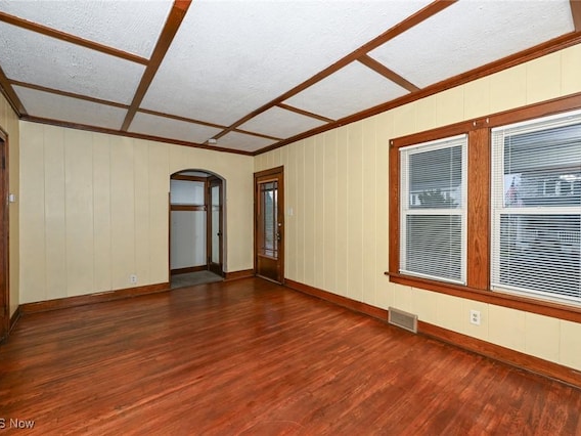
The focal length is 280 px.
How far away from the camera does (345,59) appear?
2382 millimetres

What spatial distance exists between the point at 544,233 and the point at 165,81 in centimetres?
374

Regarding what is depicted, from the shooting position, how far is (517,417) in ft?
5.90

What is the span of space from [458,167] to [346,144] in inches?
62.4

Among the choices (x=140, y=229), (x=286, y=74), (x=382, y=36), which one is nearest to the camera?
(x=382, y=36)

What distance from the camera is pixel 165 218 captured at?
5133 mm

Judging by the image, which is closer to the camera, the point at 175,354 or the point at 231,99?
the point at 175,354

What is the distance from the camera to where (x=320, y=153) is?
14.5 feet

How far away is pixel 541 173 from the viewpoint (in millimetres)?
2269

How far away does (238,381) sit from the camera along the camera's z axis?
2305mm

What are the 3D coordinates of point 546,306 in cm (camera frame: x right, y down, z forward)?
(211, 73, 220)

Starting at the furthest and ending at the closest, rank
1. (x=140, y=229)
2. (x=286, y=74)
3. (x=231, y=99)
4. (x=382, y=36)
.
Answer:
(x=140, y=229) > (x=231, y=99) > (x=286, y=74) > (x=382, y=36)

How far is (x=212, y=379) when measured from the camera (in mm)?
2344

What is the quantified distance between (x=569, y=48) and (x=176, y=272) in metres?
6.92

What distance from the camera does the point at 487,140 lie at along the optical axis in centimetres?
256

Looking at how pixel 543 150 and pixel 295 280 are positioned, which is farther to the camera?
pixel 295 280

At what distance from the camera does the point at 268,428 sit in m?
1.79

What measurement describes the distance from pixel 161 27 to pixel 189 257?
5.41 meters

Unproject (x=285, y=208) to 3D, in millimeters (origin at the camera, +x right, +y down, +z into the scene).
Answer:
(-74, -182, 5238)

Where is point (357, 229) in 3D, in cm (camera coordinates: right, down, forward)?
(93, 16, 383)

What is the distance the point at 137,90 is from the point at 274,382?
3168mm

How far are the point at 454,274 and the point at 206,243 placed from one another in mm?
5504
